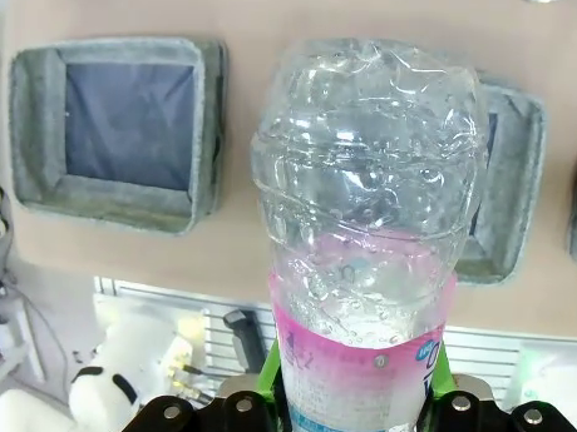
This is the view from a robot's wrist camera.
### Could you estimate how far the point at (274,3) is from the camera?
50.0 centimetres

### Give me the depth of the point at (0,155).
169.6 centimetres

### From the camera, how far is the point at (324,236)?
9.1 centimetres

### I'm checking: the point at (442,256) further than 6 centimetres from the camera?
Yes

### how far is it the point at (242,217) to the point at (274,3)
27.3 centimetres

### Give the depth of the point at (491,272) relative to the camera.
49.7 centimetres

